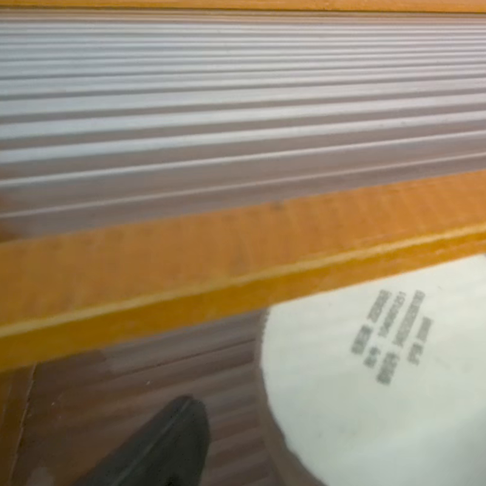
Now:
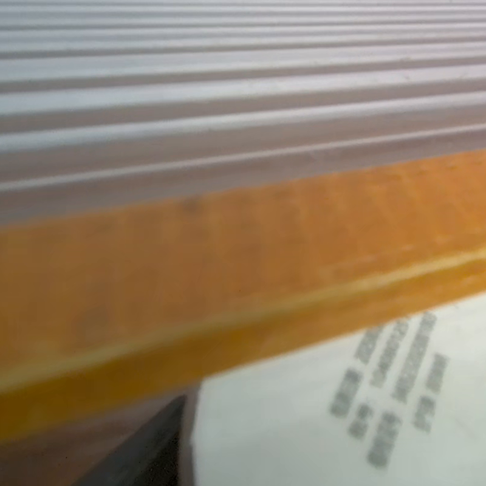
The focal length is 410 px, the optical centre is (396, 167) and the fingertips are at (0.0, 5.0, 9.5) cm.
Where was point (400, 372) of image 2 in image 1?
[398, 328]
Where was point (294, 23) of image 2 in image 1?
[323, 84]
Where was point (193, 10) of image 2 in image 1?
[251, 73]
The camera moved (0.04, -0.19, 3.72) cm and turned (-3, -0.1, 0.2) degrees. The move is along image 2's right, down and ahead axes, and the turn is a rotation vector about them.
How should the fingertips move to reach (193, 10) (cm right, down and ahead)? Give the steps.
Match in image 1: (251, 73)
Lens distortion: small
With the camera's turn undone = (251, 73) rotated by (3, 0.1, -0.2) degrees = (249, 51)
Shift in x = 249 - 193 = 56 px
Pixels from centre = 249 - 396 = -147 px
Depth = (focal length × move right - pixels from centre × move ahead) / shift = (410 × 0.04 - (-147) × 3.72) / 56 = (16.4 - (-546.84)) / 56 = 563.24 / 56 = 10.1 cm
Right of the camera ≈ -5.0 cm
Down from the camera ≈ -3.6 cm
From the fingertips = (right, down, depth) - fingertips = (-5.0, -3.6, 10.1) - (0.0, 5.0, 9.5) = (-5.0, -8.6, 0.6) cm
Is that point where the fingertips would close? no
